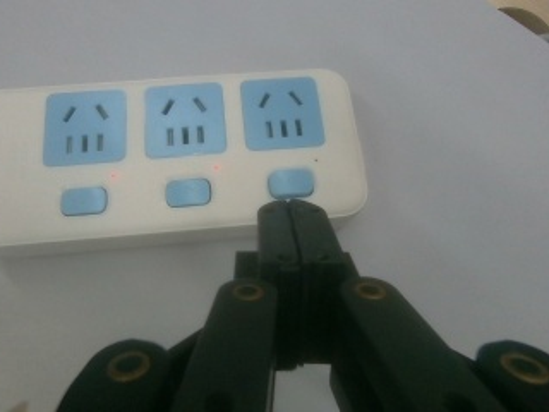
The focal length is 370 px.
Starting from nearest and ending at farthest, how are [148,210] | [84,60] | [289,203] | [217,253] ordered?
[289,203] → [148,210] → [217,253] → [84,60]

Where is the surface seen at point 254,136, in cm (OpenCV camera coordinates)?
(-0.9, -2.9, 15.8)

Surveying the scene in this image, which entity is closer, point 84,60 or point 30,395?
point 30,395

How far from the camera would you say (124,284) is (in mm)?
166

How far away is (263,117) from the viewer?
0.527ft

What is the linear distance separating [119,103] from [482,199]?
18.0cm

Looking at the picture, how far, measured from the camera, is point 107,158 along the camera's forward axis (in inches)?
5.91

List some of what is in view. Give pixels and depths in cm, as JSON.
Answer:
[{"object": "power strip", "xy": [158, 158], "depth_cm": 15.2}, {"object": "blue switch", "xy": [290, 182], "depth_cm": 15.3}]

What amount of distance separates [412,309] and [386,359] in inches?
0.60

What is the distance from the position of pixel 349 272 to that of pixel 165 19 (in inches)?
7.38

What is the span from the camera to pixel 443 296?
0.582 ft

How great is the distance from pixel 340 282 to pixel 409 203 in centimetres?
12.0

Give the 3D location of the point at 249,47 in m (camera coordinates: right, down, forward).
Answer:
(-0.014, -0.087, 0.205)

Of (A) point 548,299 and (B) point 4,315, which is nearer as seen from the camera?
(B) point 4,315

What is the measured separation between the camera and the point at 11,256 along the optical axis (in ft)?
0.530

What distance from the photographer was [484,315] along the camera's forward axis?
0.177 meters

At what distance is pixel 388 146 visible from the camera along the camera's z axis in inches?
7.70

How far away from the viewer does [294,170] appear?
15.4 cm
